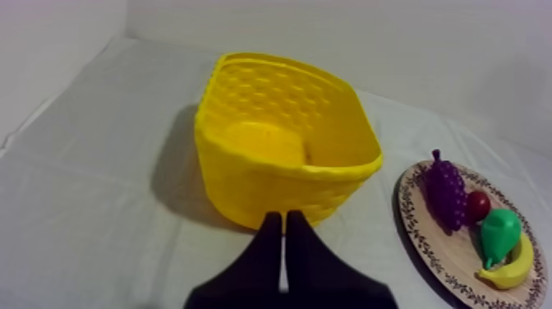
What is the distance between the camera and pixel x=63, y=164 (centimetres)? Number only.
33.4
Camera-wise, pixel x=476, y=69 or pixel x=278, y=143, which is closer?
pixel x=278, y=143
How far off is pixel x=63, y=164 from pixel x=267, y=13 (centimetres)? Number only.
48.4
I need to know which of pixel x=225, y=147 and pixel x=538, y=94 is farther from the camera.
pixel x=538, y=94
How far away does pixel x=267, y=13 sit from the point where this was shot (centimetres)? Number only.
61.4
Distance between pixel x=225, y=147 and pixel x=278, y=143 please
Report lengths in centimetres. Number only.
21.5
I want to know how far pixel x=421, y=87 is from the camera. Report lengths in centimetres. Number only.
69.5
